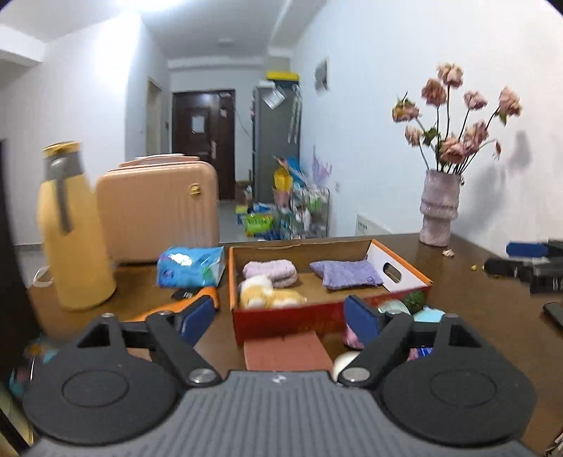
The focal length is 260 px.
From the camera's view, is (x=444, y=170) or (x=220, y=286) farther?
(x=444, y=170)

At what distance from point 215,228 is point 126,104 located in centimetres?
250.1

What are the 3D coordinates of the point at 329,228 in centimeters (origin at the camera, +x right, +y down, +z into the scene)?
(43.1, -5.5, 230.2)

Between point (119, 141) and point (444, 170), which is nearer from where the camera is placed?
point (444, 170)

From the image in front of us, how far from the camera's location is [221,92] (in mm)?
4200

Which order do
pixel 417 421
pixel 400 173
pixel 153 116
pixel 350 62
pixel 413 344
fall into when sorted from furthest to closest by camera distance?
pixel 153 116, pixel 350 62, pixel 400 173, pixel 413 344, pixel 417 421

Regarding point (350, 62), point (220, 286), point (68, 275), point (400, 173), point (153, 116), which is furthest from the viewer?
point (153, 116)

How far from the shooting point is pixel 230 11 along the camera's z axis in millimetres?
2179

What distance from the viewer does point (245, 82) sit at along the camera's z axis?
4.193m

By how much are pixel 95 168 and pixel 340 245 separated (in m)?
2.744

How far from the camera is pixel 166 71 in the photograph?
3548mm

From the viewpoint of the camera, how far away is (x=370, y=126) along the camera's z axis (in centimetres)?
148.9

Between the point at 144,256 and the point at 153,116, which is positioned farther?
the point at 153,116

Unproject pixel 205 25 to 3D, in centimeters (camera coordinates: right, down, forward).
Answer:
(-96.7, -269.8, 248.0)

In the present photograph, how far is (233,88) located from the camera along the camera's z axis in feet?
13.769

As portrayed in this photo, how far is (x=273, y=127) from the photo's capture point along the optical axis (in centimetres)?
295.5

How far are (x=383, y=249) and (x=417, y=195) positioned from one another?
0.764 meters

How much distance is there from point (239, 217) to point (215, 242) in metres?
2.879

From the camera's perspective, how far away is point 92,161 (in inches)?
85.61

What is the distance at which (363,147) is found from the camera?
1.609 metres

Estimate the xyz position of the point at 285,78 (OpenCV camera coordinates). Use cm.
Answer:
(6.0, -195.9, 287.9)

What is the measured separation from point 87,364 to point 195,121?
493.7cm

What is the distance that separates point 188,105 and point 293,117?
2378 mm
